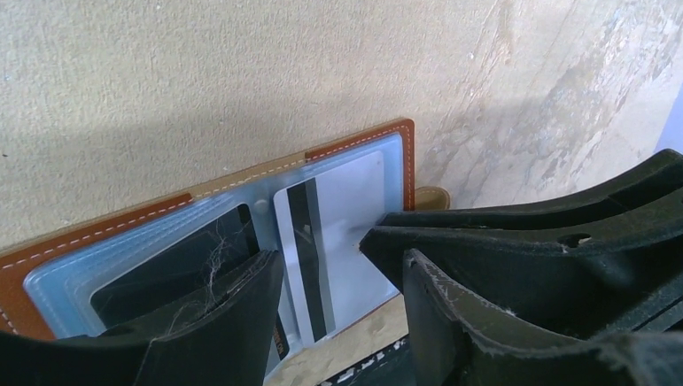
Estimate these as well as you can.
**From where this photo was taken, how far away is pixel (141, 36)?
(A) 22.4 cm
(B) 102.0 cm
(C) 47.8 cm
(D) 10.5 cm**
D

**Does pixel (673, 41) lie beyond 64 cm of the camera?
(A) No
(B) Yes**
A

**Give the depth of pixel (463, 15) relative to the camera.
(A) 24.2 cm
(B) 17.2 cm**
B

**Please compute the straight-line distance between pixel (645, 289) and pixel (141, 36).
(A) 15.9 cm
(B) 35.4 cm
(C) 23.7 cm
(D) 52.7 cm**
A

**Depth to pixel (104, 183), please.
(A) 11.3 cm
(B) 3.8 cm
(C) 6.5 cm
(D) 19.6 cm**
A

**Report the depth value at pixel (645, 289).
(A) 22.8 cm
(B) 10.6 cm**
B

**What's the length of the vector from pixel (673, 41) to pixel (497, 215)?
(A) 35.2 cm
(B) 24.6 cm**
A

